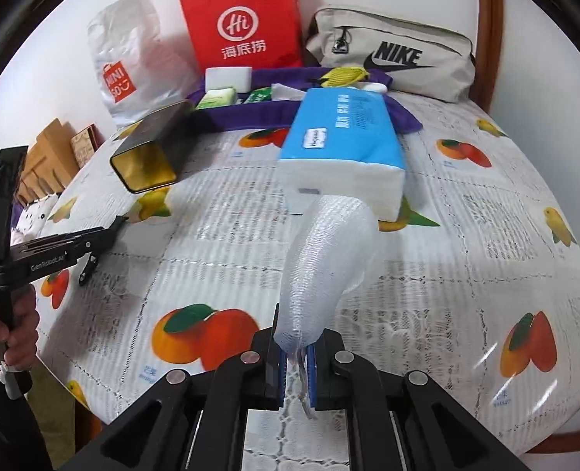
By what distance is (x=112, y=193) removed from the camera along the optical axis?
0.27 metres

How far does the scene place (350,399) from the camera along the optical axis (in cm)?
5.7

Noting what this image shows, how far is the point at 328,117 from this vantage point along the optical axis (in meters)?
0.18

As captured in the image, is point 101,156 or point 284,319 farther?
point 101,156

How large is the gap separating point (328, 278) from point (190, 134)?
0.29 meters

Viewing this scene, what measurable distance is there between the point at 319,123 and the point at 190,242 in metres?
0.14

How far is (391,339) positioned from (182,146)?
0.29 m

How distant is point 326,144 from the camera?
15.6 centimetres

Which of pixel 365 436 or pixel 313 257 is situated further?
pixel 313 257

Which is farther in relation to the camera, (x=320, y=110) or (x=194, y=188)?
(x=194, y=188)

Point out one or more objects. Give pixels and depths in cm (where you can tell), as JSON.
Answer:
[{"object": "white foam net sleeve", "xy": [326, 265]}, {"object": "blue tissue pack", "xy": [344, 141], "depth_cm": 15.6}]

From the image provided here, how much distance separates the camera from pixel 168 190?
0.807ft

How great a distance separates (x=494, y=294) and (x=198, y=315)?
219 millimetres

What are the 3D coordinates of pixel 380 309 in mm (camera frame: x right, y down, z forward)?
(57, 46, 138)

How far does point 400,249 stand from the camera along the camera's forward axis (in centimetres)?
16.3

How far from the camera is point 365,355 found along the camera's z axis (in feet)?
0.40

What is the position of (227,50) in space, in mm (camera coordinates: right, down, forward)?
(-137, -401, 387)

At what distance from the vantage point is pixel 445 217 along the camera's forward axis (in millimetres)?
176
